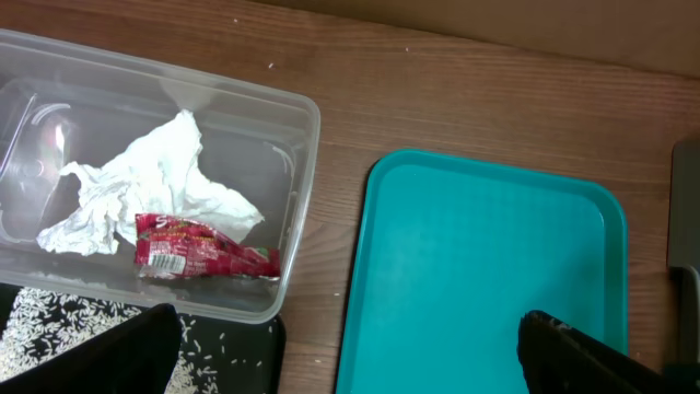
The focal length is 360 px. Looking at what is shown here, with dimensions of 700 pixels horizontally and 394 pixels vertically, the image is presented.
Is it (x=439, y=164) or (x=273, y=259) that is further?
(x=439, y=164)

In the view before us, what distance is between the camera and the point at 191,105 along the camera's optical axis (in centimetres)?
35.4

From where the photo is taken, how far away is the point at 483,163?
0.397 m

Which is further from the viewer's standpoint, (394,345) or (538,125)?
(538,125)

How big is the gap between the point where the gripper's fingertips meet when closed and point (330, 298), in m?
0.280

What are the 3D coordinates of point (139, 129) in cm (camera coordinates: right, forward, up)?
(-22.0, 36.7, 7.2)

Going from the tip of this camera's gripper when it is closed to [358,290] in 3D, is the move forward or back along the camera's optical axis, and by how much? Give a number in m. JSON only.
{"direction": "forward", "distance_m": 0.269}

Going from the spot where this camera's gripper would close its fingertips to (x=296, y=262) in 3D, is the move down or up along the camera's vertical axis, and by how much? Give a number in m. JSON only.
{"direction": "down", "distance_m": 0.032}

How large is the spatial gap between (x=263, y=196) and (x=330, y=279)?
0.112 meters

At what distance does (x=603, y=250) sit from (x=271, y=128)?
400mm

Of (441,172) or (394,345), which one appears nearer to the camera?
(394,345)

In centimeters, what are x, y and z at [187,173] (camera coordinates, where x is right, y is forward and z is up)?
(-15.6, 33.8, 2.4)

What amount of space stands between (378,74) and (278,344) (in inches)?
12.41

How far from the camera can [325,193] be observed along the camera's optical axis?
0.386m

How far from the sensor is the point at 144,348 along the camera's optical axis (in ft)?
0.260

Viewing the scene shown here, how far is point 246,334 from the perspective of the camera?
0.347m

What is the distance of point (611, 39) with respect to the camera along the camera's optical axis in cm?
41.4

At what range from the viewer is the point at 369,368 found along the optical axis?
1.164 feet

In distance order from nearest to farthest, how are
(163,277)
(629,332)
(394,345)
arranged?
1. (163,277)
2. (394,345)
3. (629,332)

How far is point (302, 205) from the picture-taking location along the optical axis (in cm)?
30.6

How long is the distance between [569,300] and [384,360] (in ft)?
0.714

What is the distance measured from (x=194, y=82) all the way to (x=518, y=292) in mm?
384

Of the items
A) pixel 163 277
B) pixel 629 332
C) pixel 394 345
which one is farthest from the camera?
pixel 629 332

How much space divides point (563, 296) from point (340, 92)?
34.0cm

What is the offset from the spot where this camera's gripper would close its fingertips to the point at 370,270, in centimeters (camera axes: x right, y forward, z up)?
(2.1, 27.9, -4.2)

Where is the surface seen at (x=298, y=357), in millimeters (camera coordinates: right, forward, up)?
(-53, 352, -158)

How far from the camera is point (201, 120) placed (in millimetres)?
371
